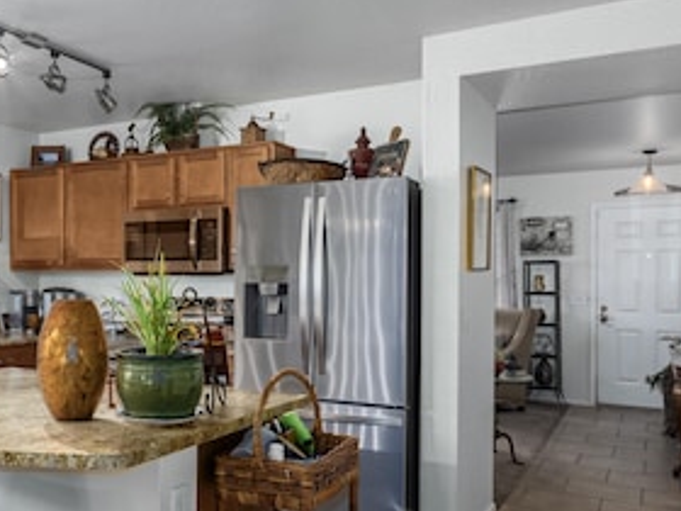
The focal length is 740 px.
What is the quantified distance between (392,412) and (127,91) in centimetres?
250

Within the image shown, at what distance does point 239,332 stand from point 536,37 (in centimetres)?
200

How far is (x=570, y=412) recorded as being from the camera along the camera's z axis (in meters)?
7.76

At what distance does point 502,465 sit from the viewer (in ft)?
18.2

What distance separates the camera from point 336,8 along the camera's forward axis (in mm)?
3295

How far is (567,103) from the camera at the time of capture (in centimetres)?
438

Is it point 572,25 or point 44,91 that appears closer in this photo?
point 572,25

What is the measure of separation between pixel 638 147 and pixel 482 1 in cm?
407

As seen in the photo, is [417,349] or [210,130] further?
[210,130]

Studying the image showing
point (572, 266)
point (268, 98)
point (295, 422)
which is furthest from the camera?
point (572, 266)

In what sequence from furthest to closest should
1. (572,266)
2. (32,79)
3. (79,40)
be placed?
(572,266) > (32,79) > (79,40)

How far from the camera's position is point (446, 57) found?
3718 millimetres

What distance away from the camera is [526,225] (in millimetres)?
8559

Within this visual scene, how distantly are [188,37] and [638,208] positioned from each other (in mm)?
5897

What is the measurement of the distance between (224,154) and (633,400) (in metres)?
5.48

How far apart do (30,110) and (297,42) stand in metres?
2.26

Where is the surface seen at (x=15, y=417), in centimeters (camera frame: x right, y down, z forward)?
(-88, 44, 187)

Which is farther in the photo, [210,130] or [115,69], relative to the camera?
[210,130]

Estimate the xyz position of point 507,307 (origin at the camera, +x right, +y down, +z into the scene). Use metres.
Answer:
(1.69, 0.56, 8.37)

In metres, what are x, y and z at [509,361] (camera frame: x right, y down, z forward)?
(1.56, 1.03, 7.58)

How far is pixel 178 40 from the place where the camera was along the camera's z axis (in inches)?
141

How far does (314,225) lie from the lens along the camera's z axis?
3769 mm

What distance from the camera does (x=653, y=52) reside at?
3.45 metres
